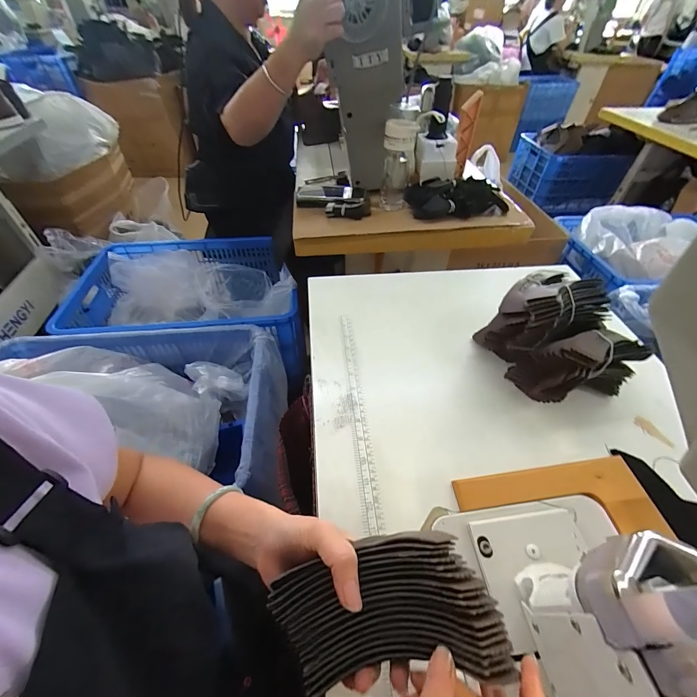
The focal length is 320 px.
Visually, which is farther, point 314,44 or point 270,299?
point 270,299

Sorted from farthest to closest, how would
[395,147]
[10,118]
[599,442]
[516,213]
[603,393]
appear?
[10,118] > [516,213] > [395,147] > [603,393] > [599,442]

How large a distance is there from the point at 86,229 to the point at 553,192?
219.1cm

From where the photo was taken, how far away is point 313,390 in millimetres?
452

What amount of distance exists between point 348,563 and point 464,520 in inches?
6.70

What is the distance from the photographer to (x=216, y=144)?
941mm

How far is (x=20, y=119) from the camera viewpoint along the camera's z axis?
1.251 meters

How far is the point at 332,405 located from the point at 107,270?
35.56 inches

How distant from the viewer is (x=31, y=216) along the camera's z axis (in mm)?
1391

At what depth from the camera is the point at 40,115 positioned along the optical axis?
4.449 ft

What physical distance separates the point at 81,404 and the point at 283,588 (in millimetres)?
233

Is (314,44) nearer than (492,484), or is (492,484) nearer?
(492,484)

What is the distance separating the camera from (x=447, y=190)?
28.28 inches

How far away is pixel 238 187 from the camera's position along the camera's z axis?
1.047 m

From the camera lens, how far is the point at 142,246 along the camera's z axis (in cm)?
98.9

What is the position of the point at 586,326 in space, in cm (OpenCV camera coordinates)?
(31.8, -2.9, 43.2)

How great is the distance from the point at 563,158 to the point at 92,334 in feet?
6.230

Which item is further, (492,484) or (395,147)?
(395,147)

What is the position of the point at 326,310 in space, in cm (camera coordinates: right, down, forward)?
(-4.0, -6.6, 57.2)

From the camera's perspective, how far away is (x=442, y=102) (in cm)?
75.9

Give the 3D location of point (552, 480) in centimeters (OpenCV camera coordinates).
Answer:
(22.4, 14.5, 35.6)

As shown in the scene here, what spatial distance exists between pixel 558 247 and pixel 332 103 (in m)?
0.867

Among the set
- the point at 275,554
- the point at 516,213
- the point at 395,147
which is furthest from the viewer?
the point at 516,213
